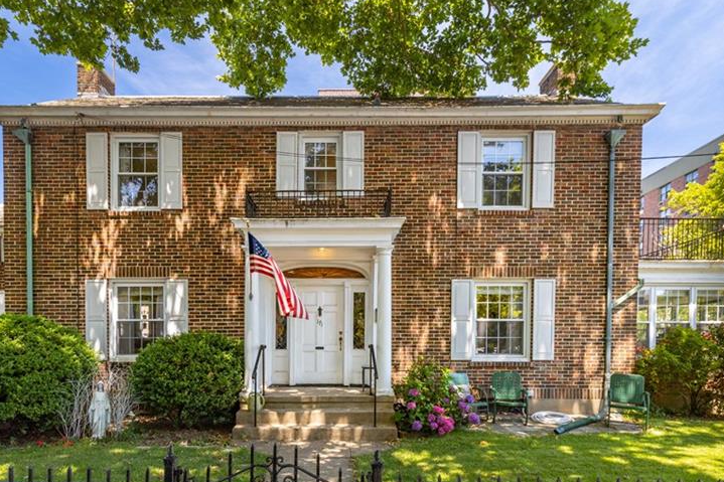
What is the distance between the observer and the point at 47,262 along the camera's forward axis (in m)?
9.29

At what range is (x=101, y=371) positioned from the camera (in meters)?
9.25

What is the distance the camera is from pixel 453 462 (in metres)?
6.72

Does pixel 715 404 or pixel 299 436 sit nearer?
pixel 299 436

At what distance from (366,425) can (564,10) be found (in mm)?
8645

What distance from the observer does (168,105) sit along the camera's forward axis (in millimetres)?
9311

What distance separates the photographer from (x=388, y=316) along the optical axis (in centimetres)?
874

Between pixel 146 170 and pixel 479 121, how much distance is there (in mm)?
7565

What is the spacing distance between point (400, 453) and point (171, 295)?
18.9 feet

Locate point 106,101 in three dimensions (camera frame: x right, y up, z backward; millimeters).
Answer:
(-6315, 3449, -10239)

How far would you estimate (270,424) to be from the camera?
8.08 m

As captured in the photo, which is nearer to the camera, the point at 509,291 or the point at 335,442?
the point at 335,442

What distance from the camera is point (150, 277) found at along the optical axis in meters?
9.45

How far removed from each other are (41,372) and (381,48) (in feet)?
31.7

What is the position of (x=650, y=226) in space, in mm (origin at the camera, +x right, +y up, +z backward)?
(7809, 413, -12400)

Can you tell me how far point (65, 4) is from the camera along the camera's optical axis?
7762mm

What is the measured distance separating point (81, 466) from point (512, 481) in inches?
235

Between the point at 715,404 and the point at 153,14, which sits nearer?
the point at 153,14

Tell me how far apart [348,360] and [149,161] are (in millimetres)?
6330

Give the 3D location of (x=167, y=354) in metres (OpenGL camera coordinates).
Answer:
(-3.68, -2.13, -8.14)

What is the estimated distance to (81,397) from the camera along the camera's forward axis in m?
7.63
